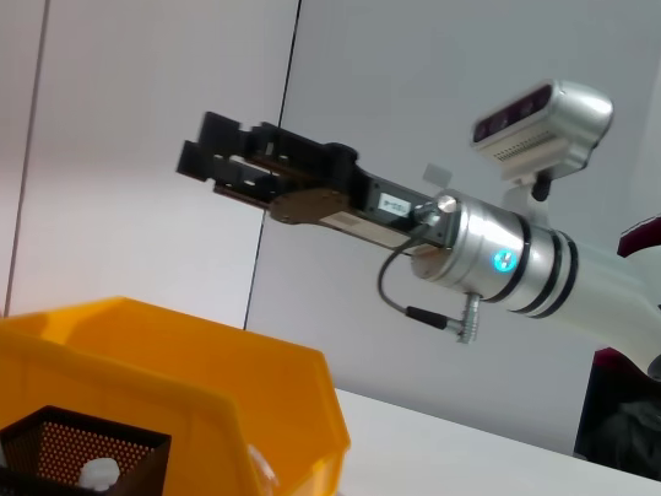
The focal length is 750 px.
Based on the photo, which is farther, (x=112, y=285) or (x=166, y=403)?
(x=112, y=285)

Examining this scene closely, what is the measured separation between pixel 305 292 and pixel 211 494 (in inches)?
17.90

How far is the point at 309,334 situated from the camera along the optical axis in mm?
888

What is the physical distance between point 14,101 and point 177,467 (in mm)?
252

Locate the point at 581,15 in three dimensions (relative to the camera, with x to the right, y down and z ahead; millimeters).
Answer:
(261, -242, 775)

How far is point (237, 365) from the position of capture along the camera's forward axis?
57.1 centimetres

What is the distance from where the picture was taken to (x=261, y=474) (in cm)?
53.0

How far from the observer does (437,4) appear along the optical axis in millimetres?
813

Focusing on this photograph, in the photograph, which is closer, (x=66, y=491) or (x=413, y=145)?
(x=66, y=491)

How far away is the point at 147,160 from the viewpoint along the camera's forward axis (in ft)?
2.082

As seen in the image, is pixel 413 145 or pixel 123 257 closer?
pixel 123 257

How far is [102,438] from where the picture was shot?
0.394 metres

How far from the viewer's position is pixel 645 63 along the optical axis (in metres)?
0.765

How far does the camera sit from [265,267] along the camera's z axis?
2.938 feet

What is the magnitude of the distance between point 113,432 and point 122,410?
0.065 m

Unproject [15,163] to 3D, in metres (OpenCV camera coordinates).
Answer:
(-0.206, -0.055, 0.496)

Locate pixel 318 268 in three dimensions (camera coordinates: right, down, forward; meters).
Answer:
(-0.014, 0.024, 0.878)

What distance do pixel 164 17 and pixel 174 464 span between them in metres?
0.359

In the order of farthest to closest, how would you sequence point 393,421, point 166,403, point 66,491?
1. point 393,421
2. point 166,403
3. point 66,491

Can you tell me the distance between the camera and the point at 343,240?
0.866 meters

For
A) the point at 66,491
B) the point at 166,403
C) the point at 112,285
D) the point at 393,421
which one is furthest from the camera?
the point at 393,421

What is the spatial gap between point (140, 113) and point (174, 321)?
0.560ft
